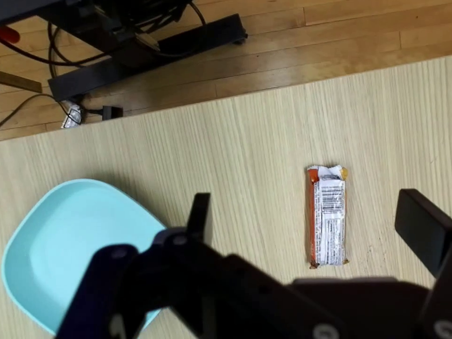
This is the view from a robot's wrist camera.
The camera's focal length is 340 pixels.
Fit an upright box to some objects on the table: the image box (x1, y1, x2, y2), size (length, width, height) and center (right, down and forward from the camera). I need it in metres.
- wrapped snack bar: [307, 165, 348, 268]; [0.118, 0.044, 0.027]; [0.119, 0.054, 0.402] m

